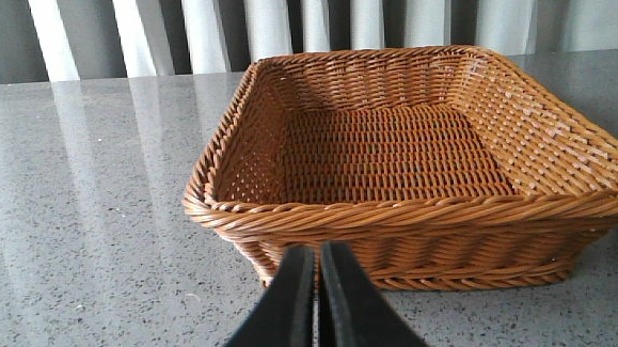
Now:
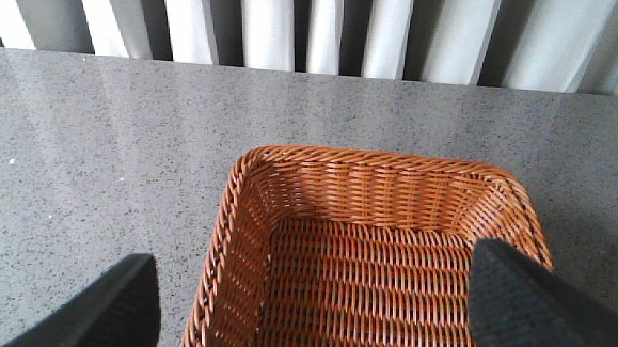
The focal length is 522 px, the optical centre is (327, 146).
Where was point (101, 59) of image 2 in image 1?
[135, 79]
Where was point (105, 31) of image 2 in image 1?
[136, 50]
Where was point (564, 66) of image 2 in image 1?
[517, 28]
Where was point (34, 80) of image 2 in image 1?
[78, 88]
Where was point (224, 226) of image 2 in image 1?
[247, 84]
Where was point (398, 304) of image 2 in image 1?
[401, 137]
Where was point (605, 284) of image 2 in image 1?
hidden
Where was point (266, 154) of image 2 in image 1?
[275, 59]
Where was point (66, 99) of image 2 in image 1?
[106, 94]
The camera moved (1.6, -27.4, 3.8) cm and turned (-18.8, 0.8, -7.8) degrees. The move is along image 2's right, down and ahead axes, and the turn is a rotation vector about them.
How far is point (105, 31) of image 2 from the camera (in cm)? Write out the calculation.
Same point in image 1: (136, 50)
Lens distortion: small
Without the rotation = (136, 50) rotated by (18.8, -0.8, 7.8) degrees = (131, -178)
Shift in y = -178 - 31 = -209 px
Pixels from centre = -178 - 146 = -324 px
Depth = (focal length * move down - pixels from centre * move ahead) / shift = (522 * (-27.4) - (-324) * 3.8) / (-209) = (-14302.8 - (-1231.2)) / (-209) = -13071.6 / (-209) = 62.5 cm
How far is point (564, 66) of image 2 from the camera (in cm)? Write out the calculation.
Same point in image 1: (517, 28)
Lens distortion: small
Without the rotation = (517, 28) rotated by (18.8, -0.8, 7.8) degrees = (562, -140)
Shift in y = -140 - 66 = -206 px
Pixels from centre = -140 - 146 = -286 px
Depth = (focal length * move down - pixels from centre * move ahead) / shift = (522 * (-27.4) - (-286) * 3.8) / (-206) = (-14302.8 - (-1086.8)) / (-206) = -13216 / (-206) = 64.2 cm
